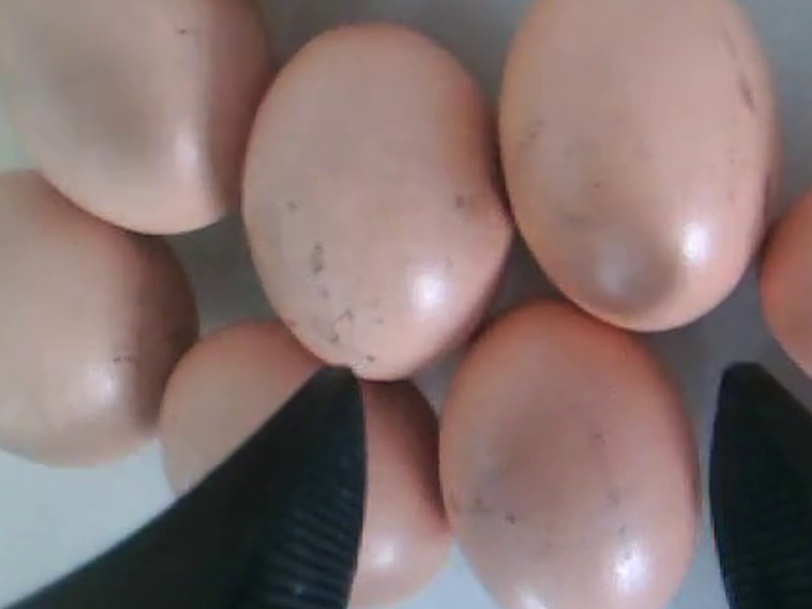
[request] Side of the brown egg at 126,27 with respect to the end effector: left or right?
[reply] Left
[request] How far forward, along the gripper's axis, is the brown egg at 126,27 from the tips of the jaws?
[reply] 35 mm
[request] up or down in the cam view to aim at the brown egg at 126,27
[reply] Up
